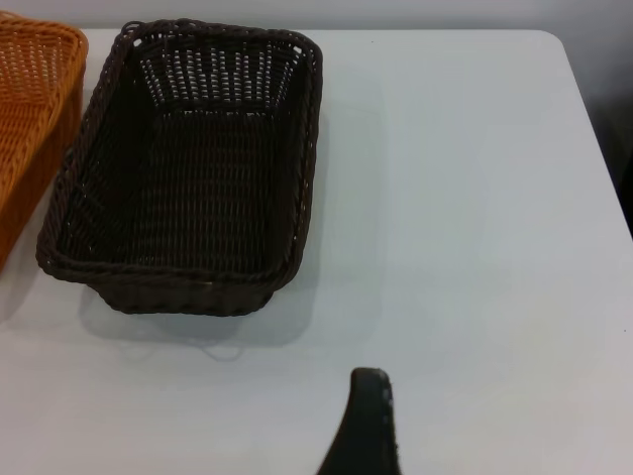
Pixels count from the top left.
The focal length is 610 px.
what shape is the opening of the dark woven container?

roughly rectangular

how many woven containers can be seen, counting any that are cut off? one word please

two

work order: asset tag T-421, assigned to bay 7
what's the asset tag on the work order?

T-421

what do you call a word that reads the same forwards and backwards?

a palindrome

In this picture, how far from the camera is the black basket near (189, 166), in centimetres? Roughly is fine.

61 cm

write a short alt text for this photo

empty dark woven basket on a white table

